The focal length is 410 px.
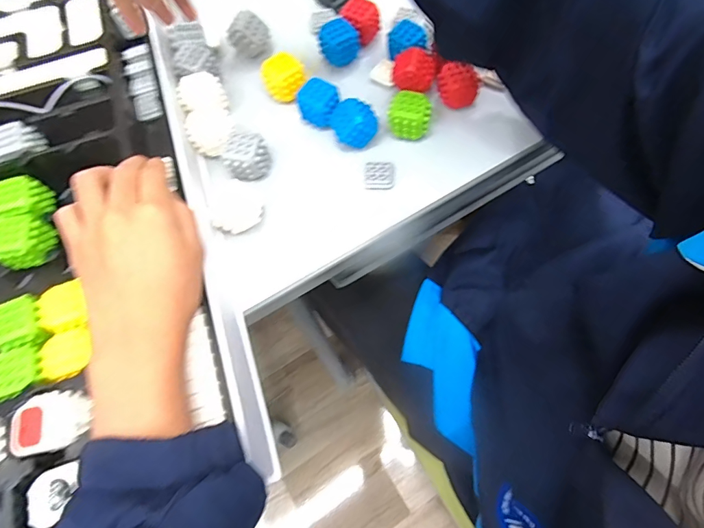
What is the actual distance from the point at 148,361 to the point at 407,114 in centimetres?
27.8

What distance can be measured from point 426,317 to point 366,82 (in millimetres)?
267

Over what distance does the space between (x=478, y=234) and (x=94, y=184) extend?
0.437 m

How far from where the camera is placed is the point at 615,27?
218 millimetres

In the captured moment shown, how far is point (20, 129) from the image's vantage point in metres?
0.383

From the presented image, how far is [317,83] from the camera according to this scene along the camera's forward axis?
1.268ft

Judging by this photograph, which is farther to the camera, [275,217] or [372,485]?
[372,485]

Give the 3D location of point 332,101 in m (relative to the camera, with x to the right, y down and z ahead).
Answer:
(-0.017, -0.152, 0.388)

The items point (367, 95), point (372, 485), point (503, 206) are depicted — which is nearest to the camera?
point (367, 95)

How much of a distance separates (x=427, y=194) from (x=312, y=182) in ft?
0.354

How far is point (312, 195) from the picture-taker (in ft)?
1.288

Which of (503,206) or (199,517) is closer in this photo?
(199,517)

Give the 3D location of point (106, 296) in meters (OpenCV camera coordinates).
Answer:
(-0.143, 0.019, 0.261)

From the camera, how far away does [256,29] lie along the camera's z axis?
17.02 inches

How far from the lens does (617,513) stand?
6.70 inches

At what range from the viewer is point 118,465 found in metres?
0.226

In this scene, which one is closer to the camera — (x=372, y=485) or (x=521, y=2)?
(x=521, y=2)

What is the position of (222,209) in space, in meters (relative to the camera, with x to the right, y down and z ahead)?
(-0.113, -0.048, 0.380)

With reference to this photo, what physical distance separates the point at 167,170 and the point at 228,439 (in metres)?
0.220

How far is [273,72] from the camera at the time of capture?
40.8 centimetres

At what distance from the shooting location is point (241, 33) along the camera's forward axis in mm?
425

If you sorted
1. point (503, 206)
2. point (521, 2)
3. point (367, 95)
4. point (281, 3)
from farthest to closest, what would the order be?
point (503, 206), point (281, 3), point (367, 95), point (521, 2)

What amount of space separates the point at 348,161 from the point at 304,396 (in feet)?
2.185
